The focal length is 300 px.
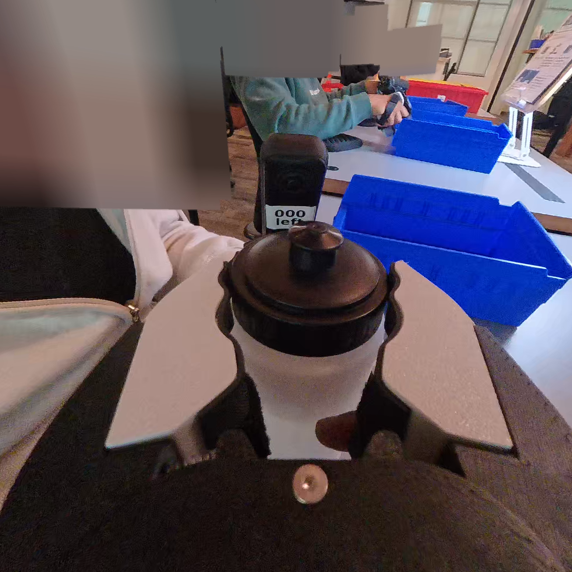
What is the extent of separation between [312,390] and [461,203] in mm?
495

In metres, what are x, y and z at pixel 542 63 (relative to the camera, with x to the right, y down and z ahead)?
(0.766, -0.665, 0.804)

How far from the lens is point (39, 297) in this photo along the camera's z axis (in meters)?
0.23

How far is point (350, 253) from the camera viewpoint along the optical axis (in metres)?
0.12

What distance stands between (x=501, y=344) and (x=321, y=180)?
32.4cm

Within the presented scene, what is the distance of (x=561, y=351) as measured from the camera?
0.35m

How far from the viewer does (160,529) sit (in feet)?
0.15

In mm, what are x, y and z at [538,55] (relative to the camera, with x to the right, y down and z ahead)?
(801, -730, 854)

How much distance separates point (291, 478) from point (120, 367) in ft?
0.17

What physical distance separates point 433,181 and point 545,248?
1.337ft

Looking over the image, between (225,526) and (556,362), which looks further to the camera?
(556,362)

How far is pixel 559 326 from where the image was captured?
1.252ft

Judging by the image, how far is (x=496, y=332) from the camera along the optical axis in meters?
0.37

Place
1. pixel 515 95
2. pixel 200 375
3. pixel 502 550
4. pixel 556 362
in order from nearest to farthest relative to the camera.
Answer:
pixel 502 550
pixel 200 375
pixel 556 362
pixel 515 95

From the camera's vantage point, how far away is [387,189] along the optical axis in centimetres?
50.1

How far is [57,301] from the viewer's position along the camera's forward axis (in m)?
0.21

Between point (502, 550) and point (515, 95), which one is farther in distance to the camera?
point (515, 95)

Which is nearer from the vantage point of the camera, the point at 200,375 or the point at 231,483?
the point at 231,483

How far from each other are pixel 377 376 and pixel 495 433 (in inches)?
1.04

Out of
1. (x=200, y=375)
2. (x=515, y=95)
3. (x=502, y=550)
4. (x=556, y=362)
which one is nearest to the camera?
(x=502, y=550)

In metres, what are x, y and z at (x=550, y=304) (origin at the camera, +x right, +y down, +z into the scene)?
(0.399, 0.026, 0.415)

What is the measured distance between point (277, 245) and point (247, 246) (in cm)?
1.3

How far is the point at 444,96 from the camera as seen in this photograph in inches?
57.73
